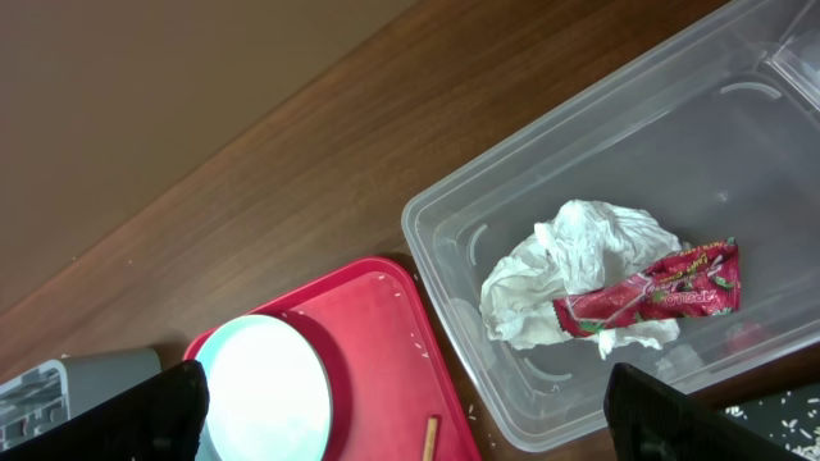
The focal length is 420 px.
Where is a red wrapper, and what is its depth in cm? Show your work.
Pixel: (687, 287)
Opposite edges: (558, 318), (738, 273)
Apparent size = √((738 - 558)² + (318 - 273)²) = 186 px
True size ≈ 13.3 cm
Depth = focal length · true size / apparent size = 420 · 13.3 / 186 = 30.0 cm
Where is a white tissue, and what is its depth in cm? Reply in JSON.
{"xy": [602, 241], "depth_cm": 31.8}
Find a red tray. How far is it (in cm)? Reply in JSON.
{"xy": [354, 311], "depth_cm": 41.7}
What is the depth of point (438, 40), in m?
0.445
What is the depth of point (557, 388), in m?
0.337
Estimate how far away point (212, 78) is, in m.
0.429
